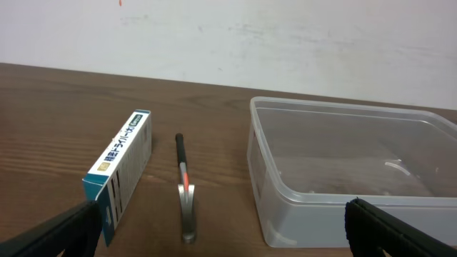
Robot self-check: advance 20 cm in gripper direction; still short of the box near (110,181)? no
From the jaws, how far left or right is the container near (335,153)? Answer in centimeters. 18.6 cm right, roughly.
tcp to the container along the approach axis, how far
Answer in centimeters. 27.6 cm from the fingertips.
